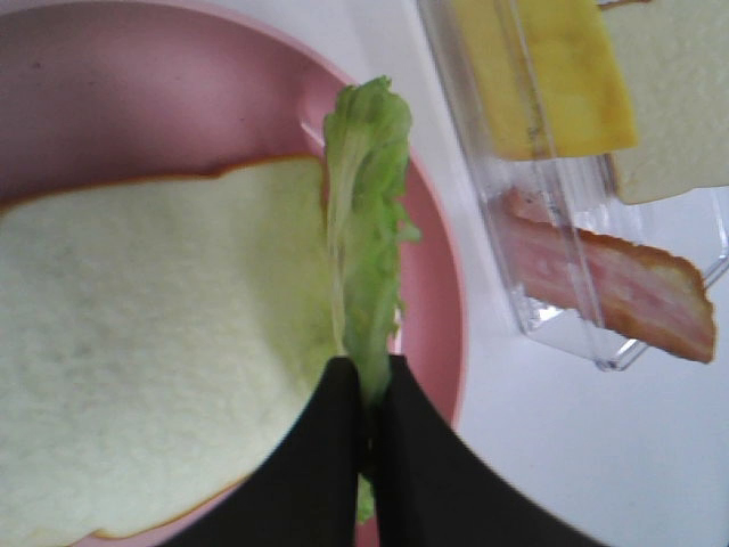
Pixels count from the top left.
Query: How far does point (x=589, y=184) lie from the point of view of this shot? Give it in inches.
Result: 12.4in or so.
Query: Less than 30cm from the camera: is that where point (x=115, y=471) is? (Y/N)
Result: Y
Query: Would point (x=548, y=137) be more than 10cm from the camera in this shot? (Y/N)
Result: Y
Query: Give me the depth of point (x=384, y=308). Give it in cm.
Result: Somewhere near 10.6cm.
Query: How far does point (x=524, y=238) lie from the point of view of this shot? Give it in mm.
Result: It's 260mm away.
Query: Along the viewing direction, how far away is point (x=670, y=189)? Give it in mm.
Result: Depth: 300mm.
